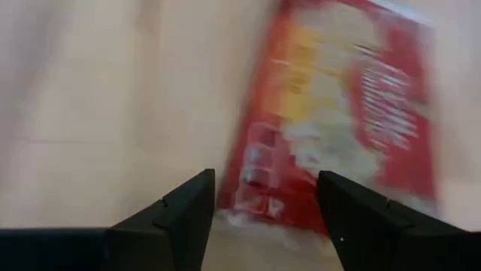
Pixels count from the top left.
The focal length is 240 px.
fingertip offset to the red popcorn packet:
right by 3.6 centimetres / up by 2.2 centimetres / forward by 2.0 centimetres
